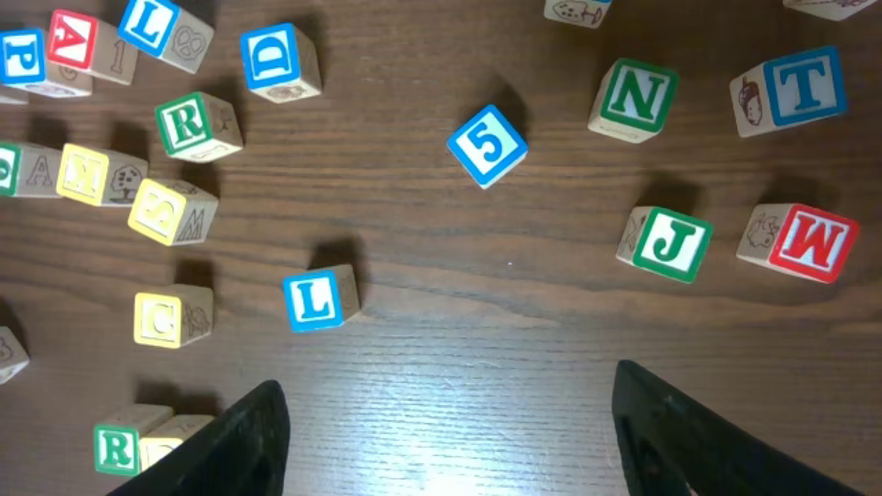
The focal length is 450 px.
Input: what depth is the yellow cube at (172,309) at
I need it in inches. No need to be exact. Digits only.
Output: 10
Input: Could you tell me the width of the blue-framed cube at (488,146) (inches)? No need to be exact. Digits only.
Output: 1
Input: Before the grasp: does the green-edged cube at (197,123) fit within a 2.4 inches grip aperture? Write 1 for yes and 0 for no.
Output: 1
